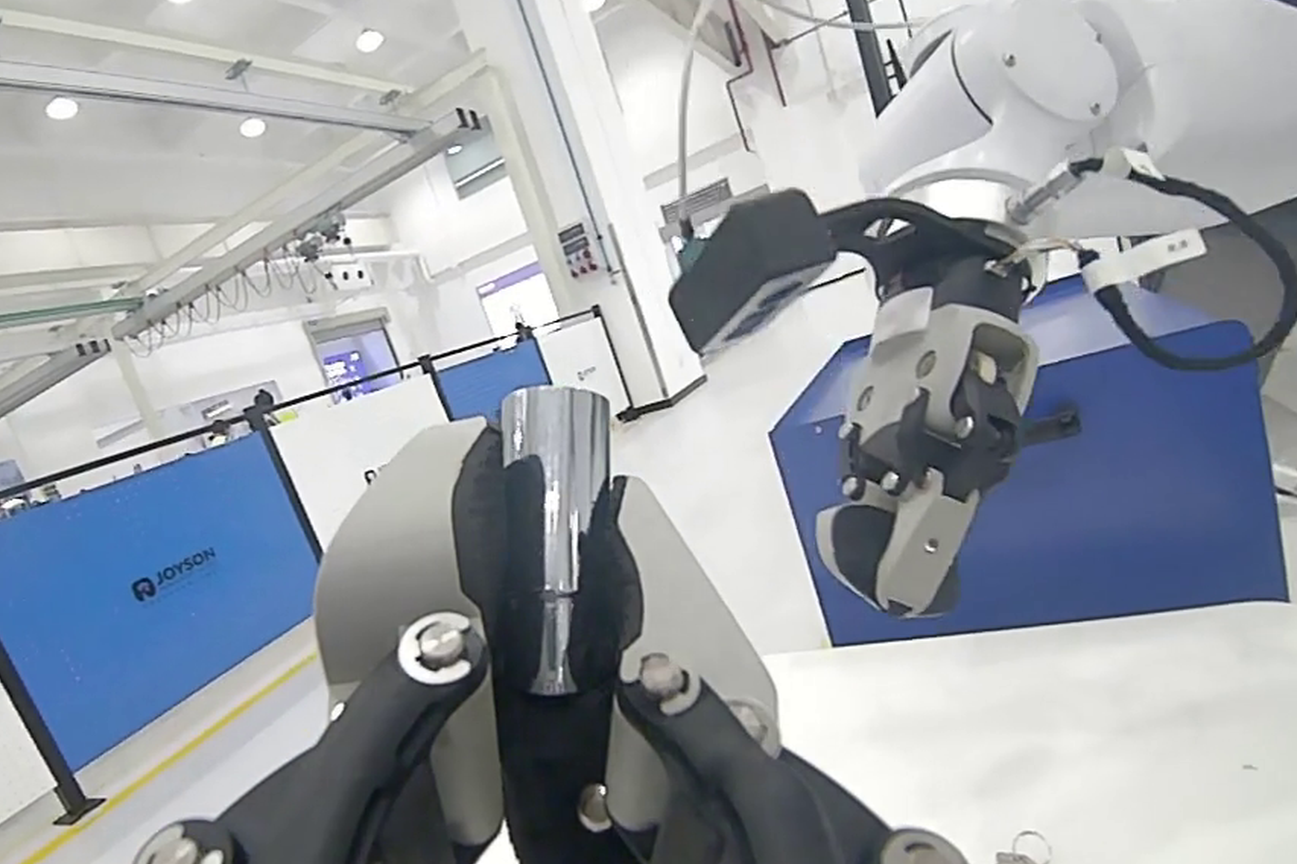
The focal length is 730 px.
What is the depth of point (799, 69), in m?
7.452
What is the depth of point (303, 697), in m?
2.924
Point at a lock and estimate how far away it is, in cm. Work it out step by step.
Position in the image: (551, 530)
Opposite edges: (555, 385), (555, 694)
Span in the image = 694 - 385 = 309 px
Real span ≈ 5.0 cm
Distance = focal length * real span / span in the image = 730 * 5.0 / 309 = 11.8 cm
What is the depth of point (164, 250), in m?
6.485
